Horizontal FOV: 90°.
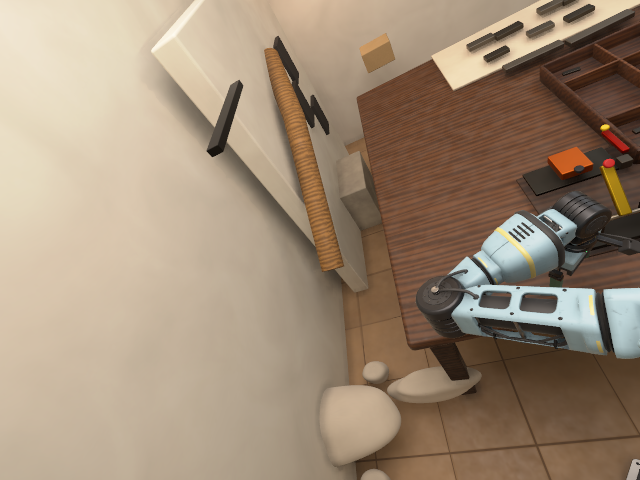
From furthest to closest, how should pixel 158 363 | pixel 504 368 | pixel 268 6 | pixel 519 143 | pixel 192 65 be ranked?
pixel 268 6, pixel 504 368, pixel 519 143, pixel 192 65, pixel 158 363

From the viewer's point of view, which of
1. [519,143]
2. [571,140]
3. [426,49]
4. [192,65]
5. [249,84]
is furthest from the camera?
[426,49]

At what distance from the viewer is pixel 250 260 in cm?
121.2

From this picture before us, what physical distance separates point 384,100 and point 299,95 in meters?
0.486

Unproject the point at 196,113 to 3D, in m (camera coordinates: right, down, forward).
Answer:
(-0.465, -0.476, 1.203)

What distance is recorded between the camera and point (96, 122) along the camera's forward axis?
79.3cm

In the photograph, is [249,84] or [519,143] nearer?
[519,143]

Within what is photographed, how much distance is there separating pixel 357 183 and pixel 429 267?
1091 millimetres

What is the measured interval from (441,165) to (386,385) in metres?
1.075

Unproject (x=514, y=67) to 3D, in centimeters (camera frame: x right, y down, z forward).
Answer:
(82.5, -73.1, 135.4)

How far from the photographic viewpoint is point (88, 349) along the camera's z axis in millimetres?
613

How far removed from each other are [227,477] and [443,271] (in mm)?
822

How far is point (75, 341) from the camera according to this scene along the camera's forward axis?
0.597 m

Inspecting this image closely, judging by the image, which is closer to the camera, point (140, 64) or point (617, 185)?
point (617, 185)

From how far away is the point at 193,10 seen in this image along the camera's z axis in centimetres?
106.6

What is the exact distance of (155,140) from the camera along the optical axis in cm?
96.0

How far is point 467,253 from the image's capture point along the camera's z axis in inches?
39.47

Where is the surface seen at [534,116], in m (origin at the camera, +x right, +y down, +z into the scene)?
(0.803, -0.462, 1.196)

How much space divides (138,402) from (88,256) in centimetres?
32.2

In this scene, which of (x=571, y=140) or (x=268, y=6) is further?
(x=268, y=6)

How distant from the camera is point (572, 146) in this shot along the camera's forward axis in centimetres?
104.8

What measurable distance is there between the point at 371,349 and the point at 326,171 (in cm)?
105.8

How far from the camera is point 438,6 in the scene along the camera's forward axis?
2.189m
